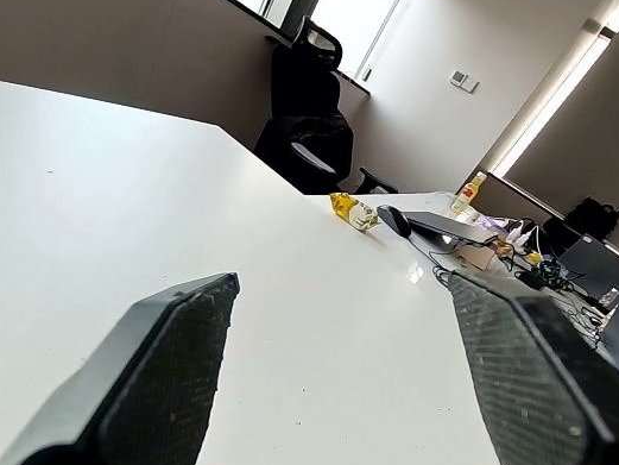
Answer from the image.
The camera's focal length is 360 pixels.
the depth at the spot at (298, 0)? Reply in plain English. About 1.71 m.
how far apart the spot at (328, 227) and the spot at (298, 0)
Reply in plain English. ~1.52 m
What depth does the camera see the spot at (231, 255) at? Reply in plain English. Roughly 0.38 m from the viewpoint.
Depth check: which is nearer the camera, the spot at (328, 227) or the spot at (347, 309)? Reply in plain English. The spot at (347, 309) sits closer.
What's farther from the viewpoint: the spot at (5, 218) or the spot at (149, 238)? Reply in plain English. The spot at (149, 238) is further away.
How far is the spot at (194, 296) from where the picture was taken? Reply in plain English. The camera is 0.08 m from the spot at (194, 296).
